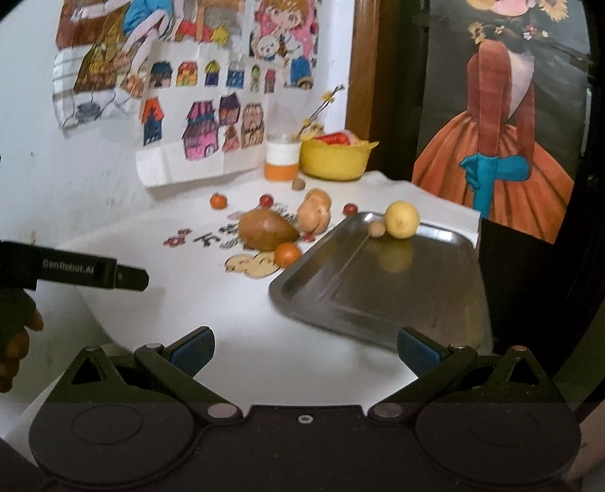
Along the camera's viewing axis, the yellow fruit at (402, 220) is 38 centimetres out.
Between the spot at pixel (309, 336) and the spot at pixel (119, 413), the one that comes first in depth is the spot at pixel (119, 413).
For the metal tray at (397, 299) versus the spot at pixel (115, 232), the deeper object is the spot at pixel (115, 232).
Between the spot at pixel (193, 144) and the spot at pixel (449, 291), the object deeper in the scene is the spot at pixel (193, 144).
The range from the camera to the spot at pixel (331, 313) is 25 centimetres.
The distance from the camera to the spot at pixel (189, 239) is 36 centimetres.
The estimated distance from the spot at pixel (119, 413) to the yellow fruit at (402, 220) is 39 centimetres.
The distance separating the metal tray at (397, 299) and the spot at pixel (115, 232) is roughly 40 centimetres.
